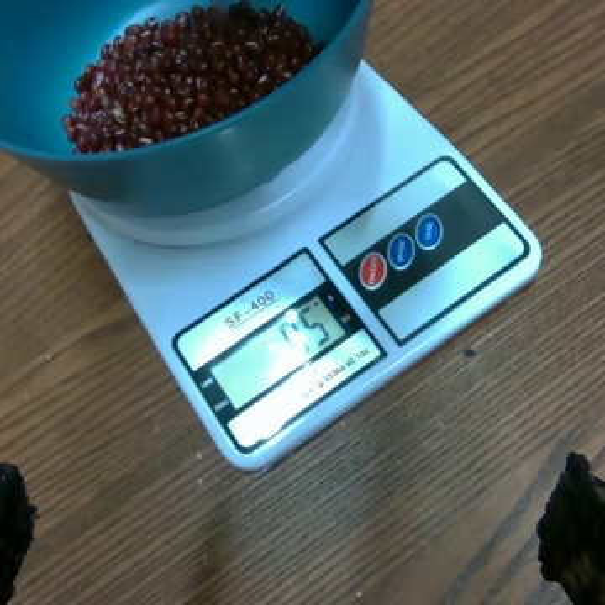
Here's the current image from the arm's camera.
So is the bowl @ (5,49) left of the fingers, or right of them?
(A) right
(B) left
B
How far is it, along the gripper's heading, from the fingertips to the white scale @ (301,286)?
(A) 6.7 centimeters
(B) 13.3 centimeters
B
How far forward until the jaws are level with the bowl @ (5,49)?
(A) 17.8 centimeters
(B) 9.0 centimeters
A
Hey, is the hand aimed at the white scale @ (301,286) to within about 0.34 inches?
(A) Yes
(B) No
B
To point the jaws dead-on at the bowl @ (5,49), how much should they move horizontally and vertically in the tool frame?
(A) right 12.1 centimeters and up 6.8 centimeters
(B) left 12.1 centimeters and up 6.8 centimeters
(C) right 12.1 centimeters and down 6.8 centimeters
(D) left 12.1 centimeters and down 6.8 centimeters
B
